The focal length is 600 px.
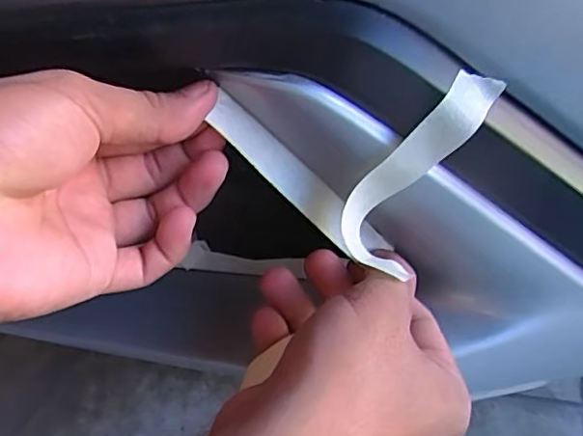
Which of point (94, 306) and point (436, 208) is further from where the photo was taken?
point (94, 306)

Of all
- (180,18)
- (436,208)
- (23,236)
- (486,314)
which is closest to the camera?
(23,236)

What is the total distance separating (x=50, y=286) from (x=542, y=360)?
9.05 inches

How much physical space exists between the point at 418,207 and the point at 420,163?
28 millimetres

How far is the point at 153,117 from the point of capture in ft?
0.702

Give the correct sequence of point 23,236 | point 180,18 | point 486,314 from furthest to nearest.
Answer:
1. point 486,314
2. point 180,18
3. point 23,236

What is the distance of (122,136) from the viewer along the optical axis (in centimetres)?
21.0

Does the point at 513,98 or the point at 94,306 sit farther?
the point at 94,306

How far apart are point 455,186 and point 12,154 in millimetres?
162

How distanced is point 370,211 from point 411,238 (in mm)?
25

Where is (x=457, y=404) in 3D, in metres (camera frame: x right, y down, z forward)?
(0.062, 0.069, 0.222)

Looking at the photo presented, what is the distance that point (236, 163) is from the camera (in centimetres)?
28.5

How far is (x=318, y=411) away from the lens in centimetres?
18.6

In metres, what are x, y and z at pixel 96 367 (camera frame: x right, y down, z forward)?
(-0.250, 0.191, 0.763)

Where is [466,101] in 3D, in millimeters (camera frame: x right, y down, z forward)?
(64, -43, 220)

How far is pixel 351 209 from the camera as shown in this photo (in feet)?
0.796

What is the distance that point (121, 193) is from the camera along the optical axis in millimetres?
252

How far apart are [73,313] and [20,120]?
0.192 metres

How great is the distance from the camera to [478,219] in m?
0.251

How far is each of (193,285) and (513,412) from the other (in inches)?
17.75

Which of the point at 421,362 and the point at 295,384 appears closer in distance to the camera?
the point at 295,384

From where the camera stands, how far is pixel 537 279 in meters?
0.267

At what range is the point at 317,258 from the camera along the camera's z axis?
270 millimetres
